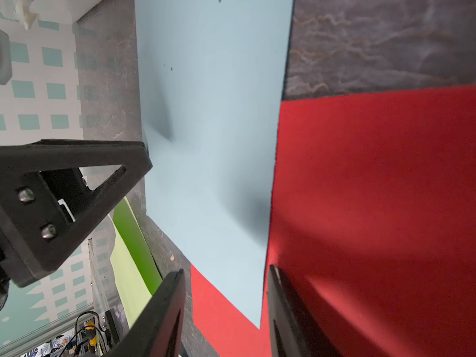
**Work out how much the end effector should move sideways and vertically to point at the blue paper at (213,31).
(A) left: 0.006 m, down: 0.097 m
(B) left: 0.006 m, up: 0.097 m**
(B) left: 0.006 m, up: 0.097 m

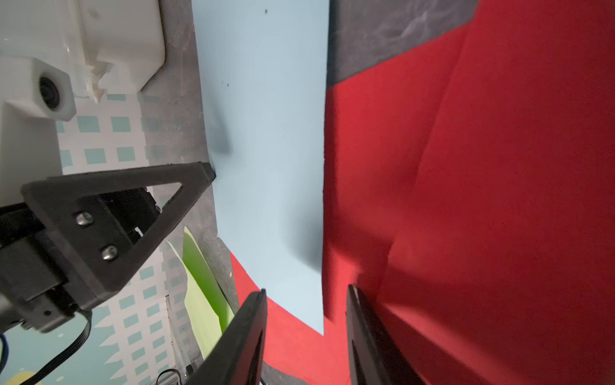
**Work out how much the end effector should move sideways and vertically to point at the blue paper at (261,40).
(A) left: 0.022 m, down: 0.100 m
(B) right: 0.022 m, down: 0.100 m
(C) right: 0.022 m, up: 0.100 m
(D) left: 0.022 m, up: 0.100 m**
(D) left: 0.022 m, up: 0.100 m

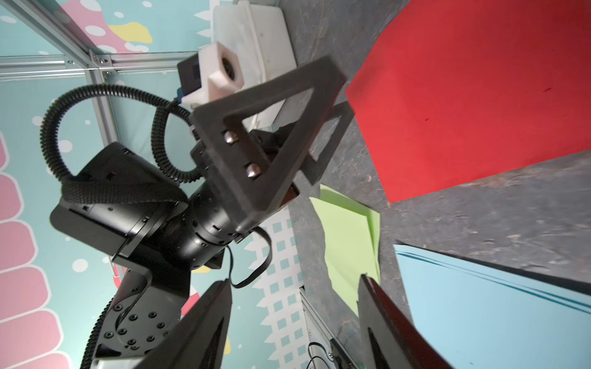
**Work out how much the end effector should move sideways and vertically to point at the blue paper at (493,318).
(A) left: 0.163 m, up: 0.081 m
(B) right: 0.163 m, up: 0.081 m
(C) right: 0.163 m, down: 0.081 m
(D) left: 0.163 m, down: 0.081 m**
(C) right: 0.163 m, down: 0.081 m

